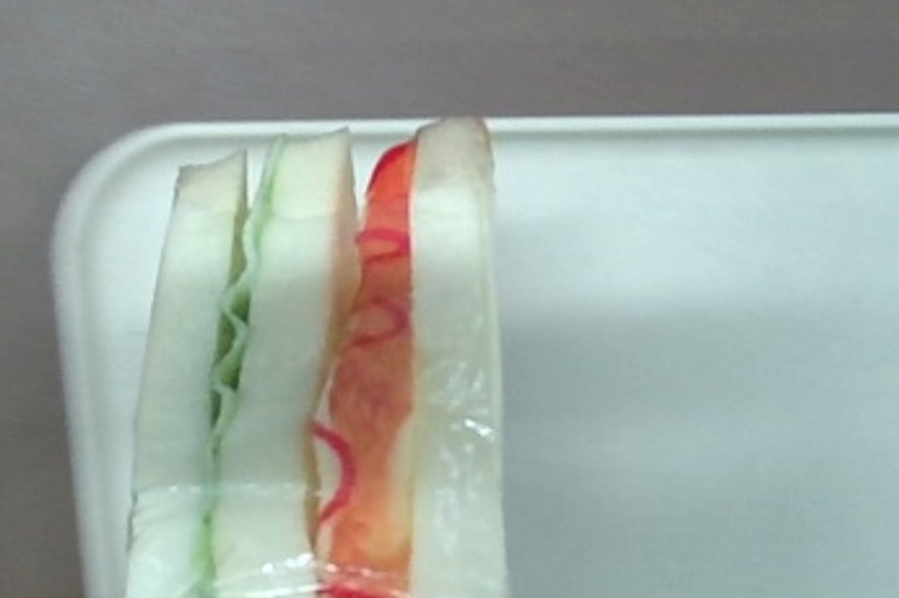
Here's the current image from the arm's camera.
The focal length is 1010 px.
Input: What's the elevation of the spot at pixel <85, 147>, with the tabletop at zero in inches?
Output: 0.0 inches
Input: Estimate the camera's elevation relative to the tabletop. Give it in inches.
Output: 10.6 inches
